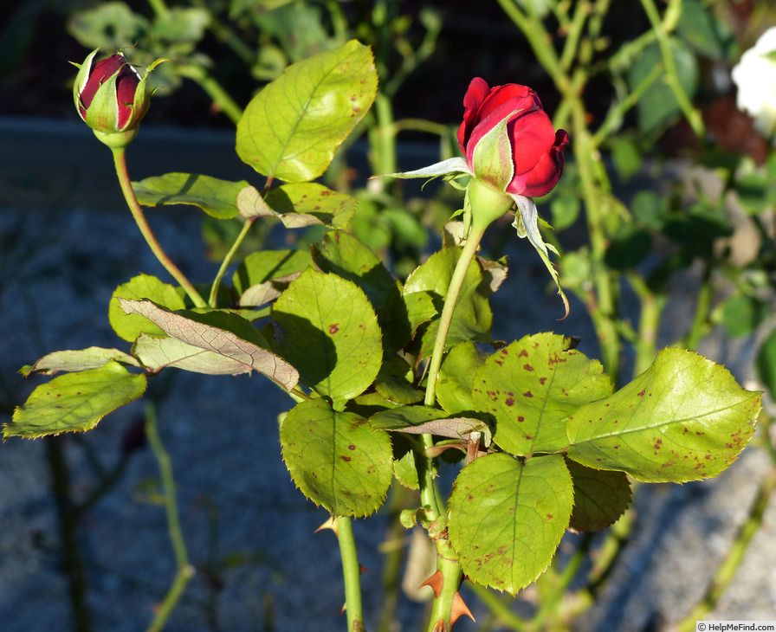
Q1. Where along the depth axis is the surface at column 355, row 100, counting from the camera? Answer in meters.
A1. 0.389 m

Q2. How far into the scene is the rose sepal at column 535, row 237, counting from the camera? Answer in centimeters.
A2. 32.2 cm

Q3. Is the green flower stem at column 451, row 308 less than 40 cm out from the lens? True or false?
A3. true

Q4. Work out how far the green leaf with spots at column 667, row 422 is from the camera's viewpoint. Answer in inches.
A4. 13.4 in

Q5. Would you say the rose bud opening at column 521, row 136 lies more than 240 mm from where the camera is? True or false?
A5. true

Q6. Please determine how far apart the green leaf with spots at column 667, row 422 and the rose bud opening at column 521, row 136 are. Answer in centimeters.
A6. 10.3 cm

